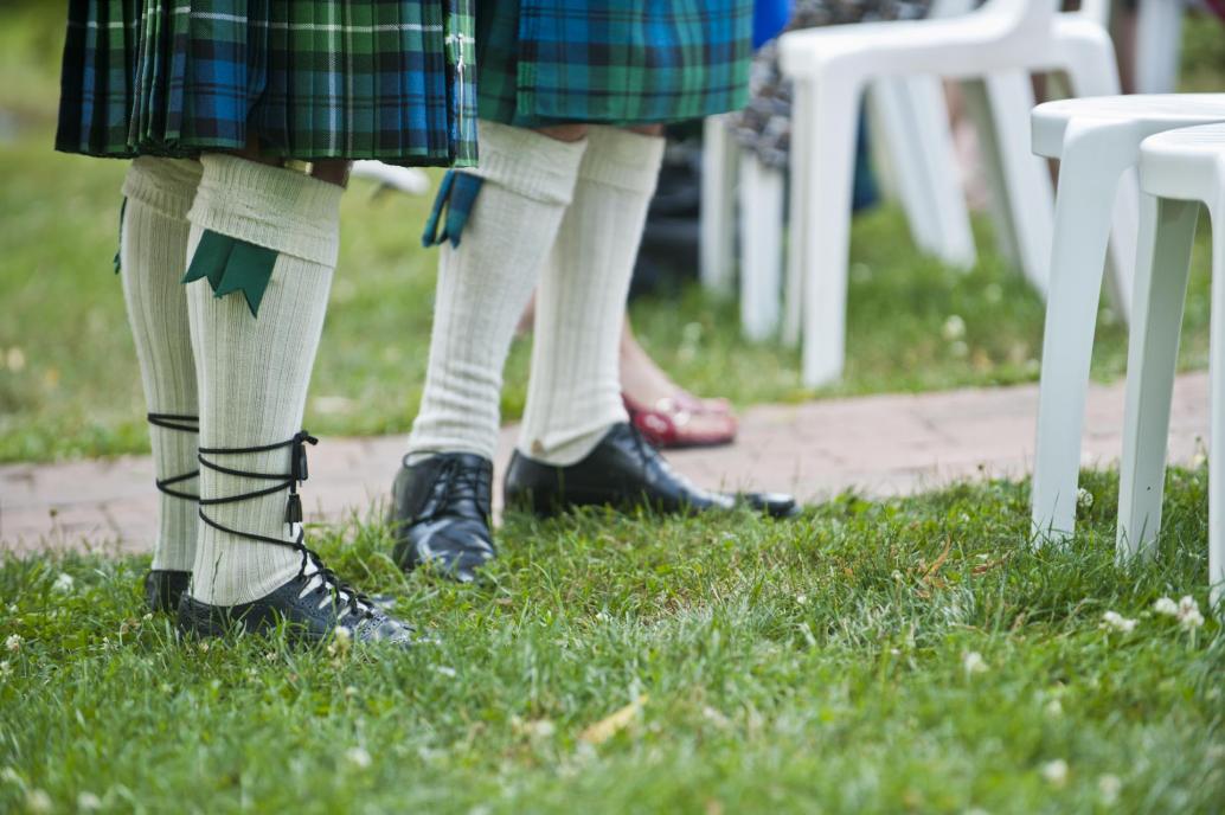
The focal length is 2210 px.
**Question:** Let me know whether the black leather dress shoe seen at (623, 482) exceeds 0.04 metres in width.
**Answer:** yes

**Question:** Let me know whether the red flat shoe seen at (679, 422) exceeds 0.03 metres in width.
**Answer:** yes

**Question:** Can u tell how long the black leather dress shoe seen at (623, 482) is
No need to be exact.
**Answer:** 0.3 metres

**Question:** Give me a length estimate for the chair leg seen at (1072, 328). No need to be exact.
**Answer:** 0.4 metres

**Question:** Depth estimate for the cream knee-high sock seen at (256, 361), please. No need to be exact.
**Answer:** 1.9 metres

